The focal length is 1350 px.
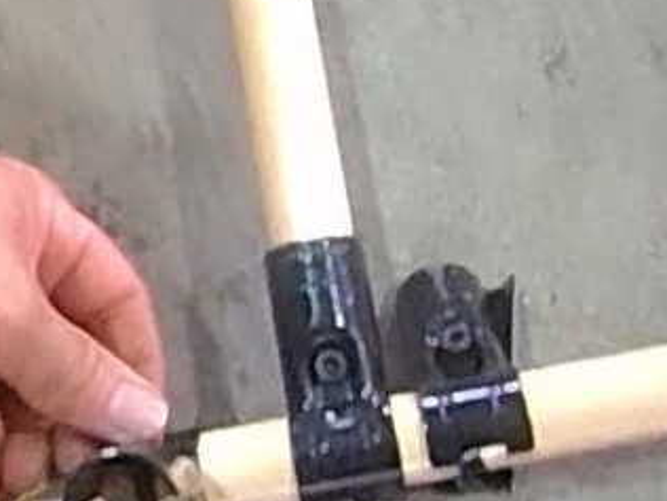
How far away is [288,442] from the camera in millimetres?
424

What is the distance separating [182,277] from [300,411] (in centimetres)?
8.3

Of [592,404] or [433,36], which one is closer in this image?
[592,404]

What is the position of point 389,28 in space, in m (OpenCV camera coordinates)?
(0.021, -0.082, 0.493)

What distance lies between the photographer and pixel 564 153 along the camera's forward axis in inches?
19.41

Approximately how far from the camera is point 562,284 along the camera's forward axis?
1.591 ft

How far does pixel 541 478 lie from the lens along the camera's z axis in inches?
18.60

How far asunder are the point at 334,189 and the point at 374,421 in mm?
77

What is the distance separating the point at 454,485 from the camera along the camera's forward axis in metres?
0.42

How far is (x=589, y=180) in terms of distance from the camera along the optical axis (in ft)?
1.61

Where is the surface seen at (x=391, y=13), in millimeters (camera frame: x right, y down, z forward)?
(21, -87, 493)

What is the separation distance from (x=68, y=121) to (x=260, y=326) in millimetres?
102

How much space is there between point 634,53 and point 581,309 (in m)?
0.10

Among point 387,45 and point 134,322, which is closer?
point 134,322

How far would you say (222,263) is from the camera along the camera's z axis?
1.580 ft

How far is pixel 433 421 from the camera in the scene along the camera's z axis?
0.42 m

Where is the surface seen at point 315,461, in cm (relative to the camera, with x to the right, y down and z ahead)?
(-0.6, 6.5, 42.1)

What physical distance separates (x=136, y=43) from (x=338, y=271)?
12.9 cm

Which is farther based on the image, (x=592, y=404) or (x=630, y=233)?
(x=630, y=233)

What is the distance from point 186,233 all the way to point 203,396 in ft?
0.19

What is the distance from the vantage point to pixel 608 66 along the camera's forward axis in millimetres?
496
